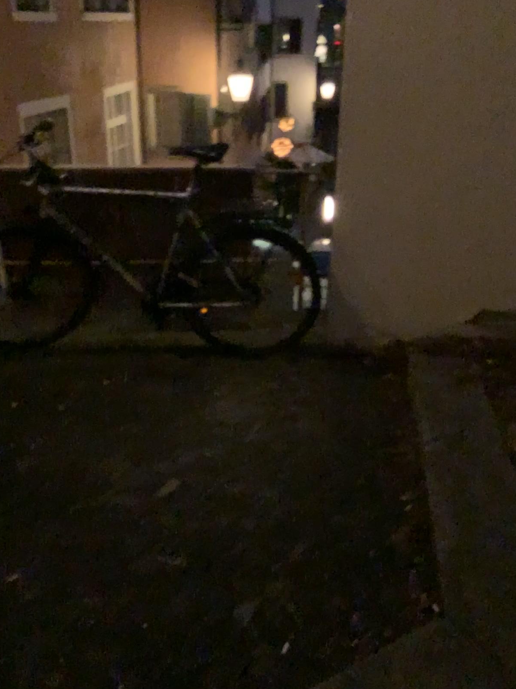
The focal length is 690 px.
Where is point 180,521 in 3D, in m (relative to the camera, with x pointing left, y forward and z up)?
(0.26, 2.35, -0.60)

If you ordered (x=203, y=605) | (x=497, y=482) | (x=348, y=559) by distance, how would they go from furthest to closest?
1. (x=497, y=482)
2. (x=348, y=559)
3. (x=203, y=605)

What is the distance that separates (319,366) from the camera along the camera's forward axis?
3440 mm

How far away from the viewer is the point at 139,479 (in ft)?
8.44

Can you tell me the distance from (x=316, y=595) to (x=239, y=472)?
678mm

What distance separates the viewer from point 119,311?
12.0 ft

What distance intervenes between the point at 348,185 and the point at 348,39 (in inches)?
24.1

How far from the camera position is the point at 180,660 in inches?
71.7

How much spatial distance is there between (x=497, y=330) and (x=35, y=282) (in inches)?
91.2

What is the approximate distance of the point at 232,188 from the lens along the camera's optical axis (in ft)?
11.1

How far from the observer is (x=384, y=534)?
2.27 meters

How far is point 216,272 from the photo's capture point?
3419mm

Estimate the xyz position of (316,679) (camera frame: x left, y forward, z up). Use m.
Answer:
(-0.15, 1.77, -0.86)

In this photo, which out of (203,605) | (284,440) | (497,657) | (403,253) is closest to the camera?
(497,657)

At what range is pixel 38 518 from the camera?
237cm

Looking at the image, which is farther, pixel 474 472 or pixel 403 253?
pixel 403 253

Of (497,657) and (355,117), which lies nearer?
(497,657)

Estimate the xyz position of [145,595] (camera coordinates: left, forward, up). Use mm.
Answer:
(331, 2041, -738)

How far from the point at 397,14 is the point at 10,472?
240 centimetres

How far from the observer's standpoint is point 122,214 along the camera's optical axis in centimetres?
338

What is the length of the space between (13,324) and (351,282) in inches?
68.7

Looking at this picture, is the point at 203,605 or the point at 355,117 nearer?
the point at 203,605

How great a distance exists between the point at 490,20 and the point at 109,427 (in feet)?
7.55
